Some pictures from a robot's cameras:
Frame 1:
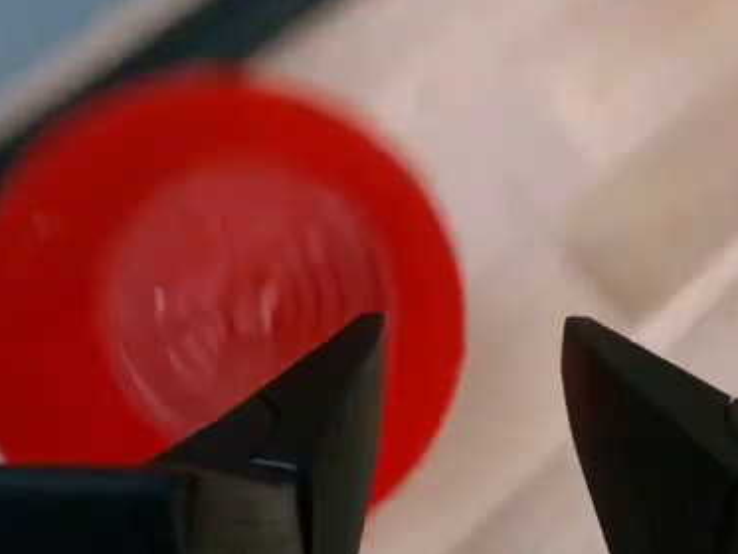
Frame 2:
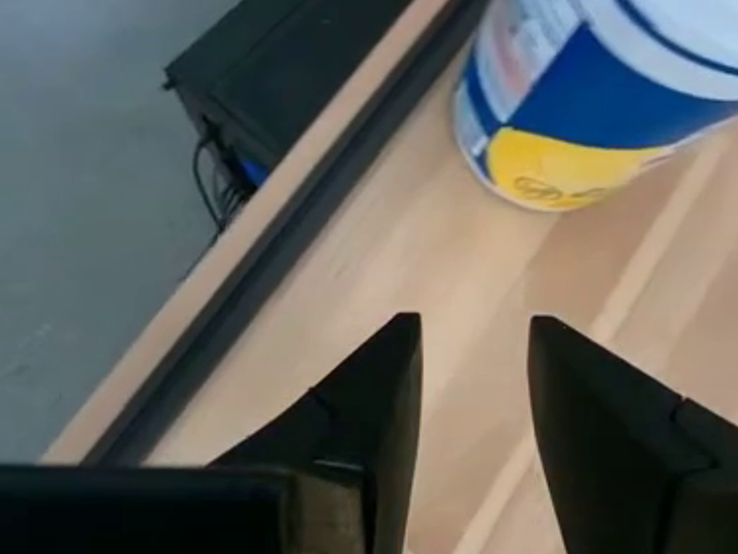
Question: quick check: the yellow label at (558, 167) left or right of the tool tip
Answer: right

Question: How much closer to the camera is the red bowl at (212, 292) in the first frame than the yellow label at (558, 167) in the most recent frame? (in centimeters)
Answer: 8.4

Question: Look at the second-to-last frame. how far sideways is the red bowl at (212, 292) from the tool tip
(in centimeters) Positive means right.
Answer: -7.1

